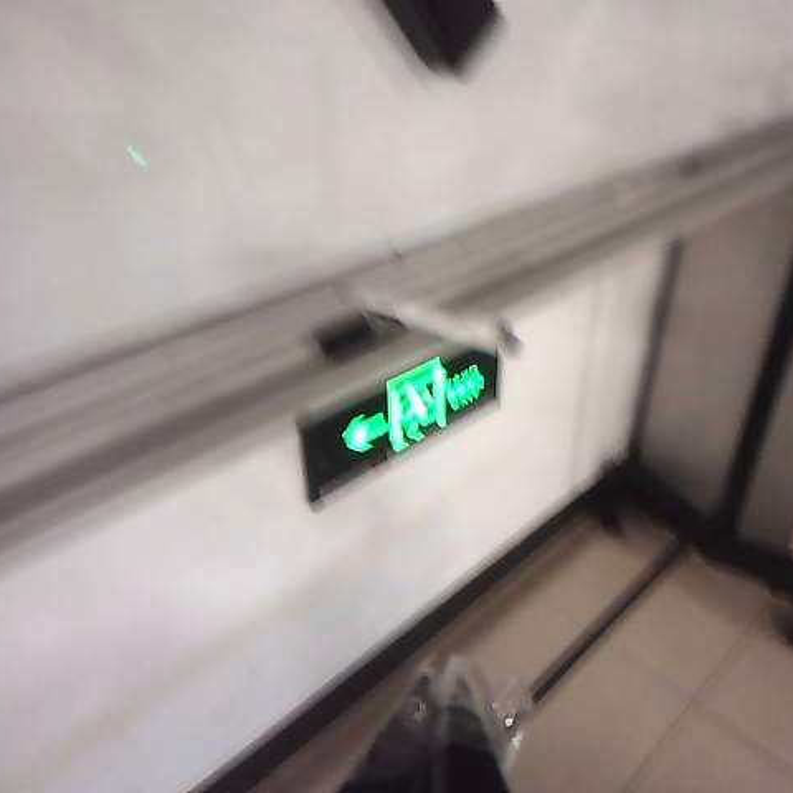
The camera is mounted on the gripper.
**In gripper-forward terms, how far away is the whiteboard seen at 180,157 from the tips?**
Approximately 31.5 centimetres.

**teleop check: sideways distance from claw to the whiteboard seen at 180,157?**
15.4 centimetres to the left, more or less.

